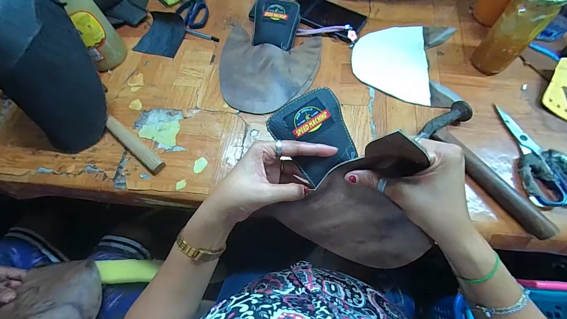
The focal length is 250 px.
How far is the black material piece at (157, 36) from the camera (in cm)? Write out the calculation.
Edge pixels: (173, 12), (153, 54)
True size parallel to the image plane ≈ 10.2 cm
Size in the image = √((173 - 153)² + (54 - 12)²) = 47 px
Distance = focal length × true size / size in the image = 250 × 10.2 / 47 = 54.3 cm
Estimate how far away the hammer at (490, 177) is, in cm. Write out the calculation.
Edge pixels: (432, 118), (558, 231)
True size parallel to the image plane ≈ 25.7 cm
Size in the image = √((558 - 432)² + (231 - 118)²) = 169 px
Distance = focal length × true size / size in the image = 250 × 25.7 / 169 = 38.0 cm
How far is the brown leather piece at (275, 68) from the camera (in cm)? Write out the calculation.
Edge pixels: (219, 66), (319, 66)
True size parallel to the image plane ≈ 19.7 cm
Size in the image = 319 - 219 = 100 px
Distance = focal length × true size / size in the image = 250 × 19.7 / 100 = 49.2 cm
